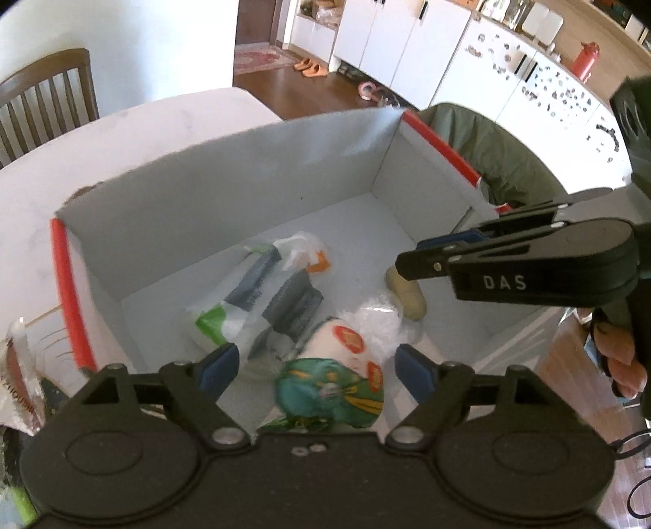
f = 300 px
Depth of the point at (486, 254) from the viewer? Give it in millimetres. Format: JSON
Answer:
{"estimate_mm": 117}
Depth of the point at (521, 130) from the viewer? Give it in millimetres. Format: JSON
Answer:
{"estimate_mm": 1207}
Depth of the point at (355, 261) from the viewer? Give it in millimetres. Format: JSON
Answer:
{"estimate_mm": 268}
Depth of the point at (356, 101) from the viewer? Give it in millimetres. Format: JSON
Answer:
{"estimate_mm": 1923}
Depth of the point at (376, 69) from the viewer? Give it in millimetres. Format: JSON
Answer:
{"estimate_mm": 1741}
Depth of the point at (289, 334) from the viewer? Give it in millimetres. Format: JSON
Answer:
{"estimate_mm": 209}
